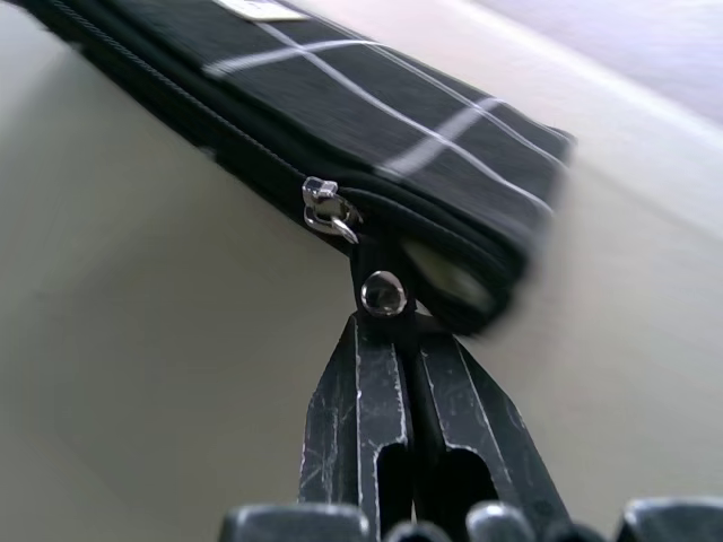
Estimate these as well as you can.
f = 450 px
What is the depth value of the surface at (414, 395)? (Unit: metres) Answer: 0.067
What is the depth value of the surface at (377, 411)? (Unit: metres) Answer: 0.060
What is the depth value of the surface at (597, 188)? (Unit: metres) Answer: 0.177
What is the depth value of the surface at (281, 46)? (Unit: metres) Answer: 0.123
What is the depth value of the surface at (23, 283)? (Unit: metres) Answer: 0.145
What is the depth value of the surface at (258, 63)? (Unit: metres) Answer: 0.108
